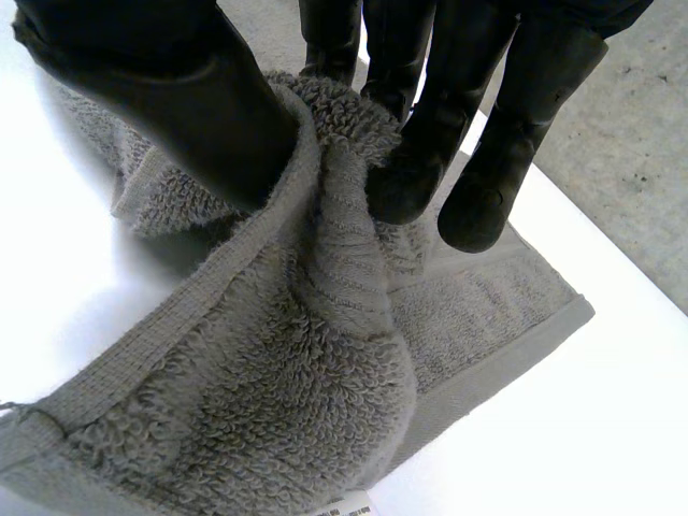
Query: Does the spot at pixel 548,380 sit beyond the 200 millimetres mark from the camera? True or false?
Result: true
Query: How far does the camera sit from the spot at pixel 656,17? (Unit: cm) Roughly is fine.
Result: 49 centimetres
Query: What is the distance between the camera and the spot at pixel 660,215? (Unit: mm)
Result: 519 millimetres
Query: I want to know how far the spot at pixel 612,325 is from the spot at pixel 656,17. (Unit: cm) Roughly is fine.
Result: 37 centimetres
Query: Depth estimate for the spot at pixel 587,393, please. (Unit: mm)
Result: 334 millimetres
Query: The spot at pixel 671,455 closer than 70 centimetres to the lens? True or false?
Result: true
